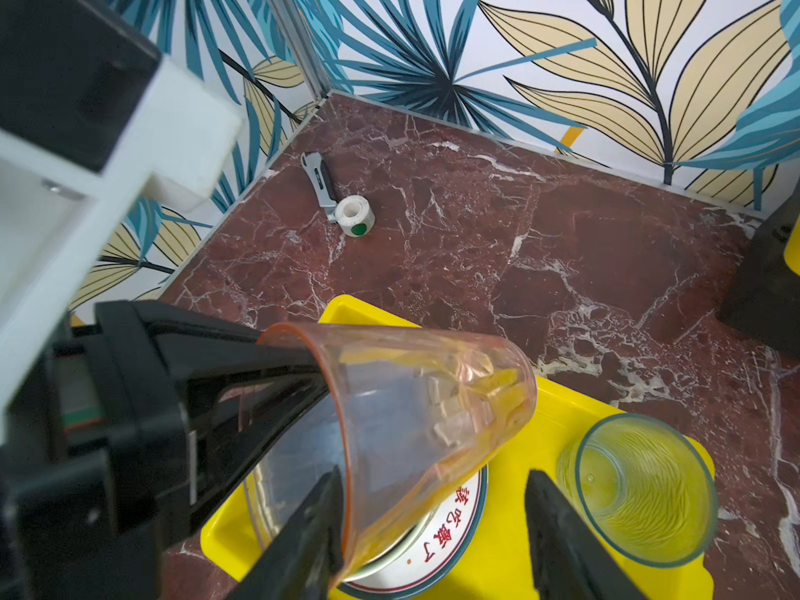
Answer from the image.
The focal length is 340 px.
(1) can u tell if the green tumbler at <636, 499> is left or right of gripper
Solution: right
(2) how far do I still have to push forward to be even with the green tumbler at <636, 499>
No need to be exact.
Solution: approximately 13 centimetres
